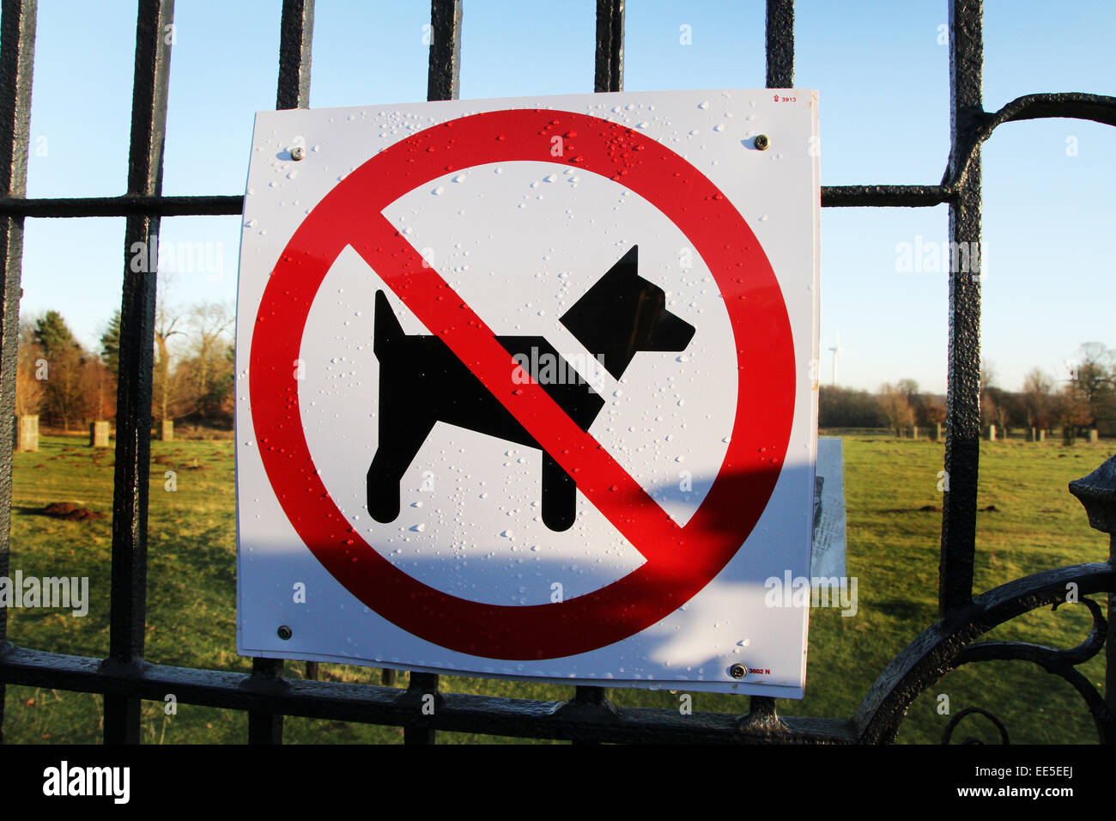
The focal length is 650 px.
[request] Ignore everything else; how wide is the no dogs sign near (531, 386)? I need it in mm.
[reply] 440 mm
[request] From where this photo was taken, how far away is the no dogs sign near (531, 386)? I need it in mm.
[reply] 446 mm
